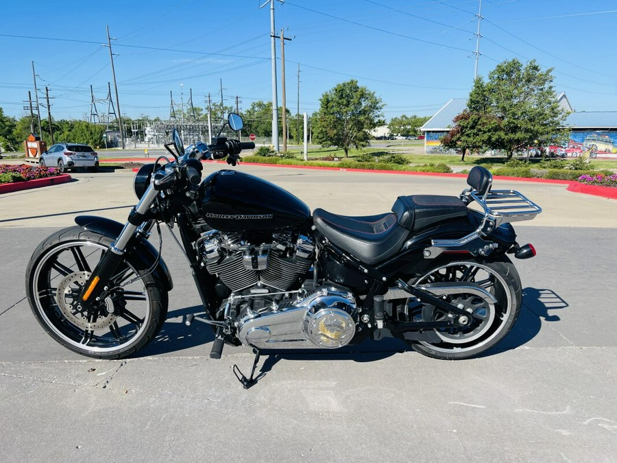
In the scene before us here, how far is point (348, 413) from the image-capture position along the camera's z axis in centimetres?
246

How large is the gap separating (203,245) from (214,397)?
94cm

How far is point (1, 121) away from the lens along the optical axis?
5653 centimetres

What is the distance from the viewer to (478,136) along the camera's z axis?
26.4 meters

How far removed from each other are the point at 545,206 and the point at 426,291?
26.7 ft

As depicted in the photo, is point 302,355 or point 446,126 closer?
point 302,355

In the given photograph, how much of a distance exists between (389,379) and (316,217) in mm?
1183

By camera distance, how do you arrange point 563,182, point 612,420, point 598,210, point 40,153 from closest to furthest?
1. point 612,420
2. point 598,210
3. point 563,182
4. point 40,153

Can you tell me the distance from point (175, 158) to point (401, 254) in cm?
153

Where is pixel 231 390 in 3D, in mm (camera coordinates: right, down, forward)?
(-489, 1009, 2670)

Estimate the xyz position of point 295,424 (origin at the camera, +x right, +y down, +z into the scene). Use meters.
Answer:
(-0.08, 1.09, 2.37)

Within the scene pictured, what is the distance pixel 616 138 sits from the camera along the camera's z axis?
3175cm

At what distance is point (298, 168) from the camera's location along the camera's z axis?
2255 cm

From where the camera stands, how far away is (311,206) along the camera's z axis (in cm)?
910

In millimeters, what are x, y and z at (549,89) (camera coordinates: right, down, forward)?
(15016, -8843, 26219)

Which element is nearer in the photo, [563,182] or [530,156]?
[563,182]

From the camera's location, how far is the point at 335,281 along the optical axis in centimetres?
268

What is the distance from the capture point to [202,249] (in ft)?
8.43

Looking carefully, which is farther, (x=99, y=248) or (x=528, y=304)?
(x=528, y=304)

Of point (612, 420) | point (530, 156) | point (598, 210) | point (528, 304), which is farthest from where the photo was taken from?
point (530, 156)

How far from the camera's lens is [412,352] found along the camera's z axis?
10.3 ft

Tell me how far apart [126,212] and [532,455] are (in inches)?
320

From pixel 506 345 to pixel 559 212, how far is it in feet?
21.9
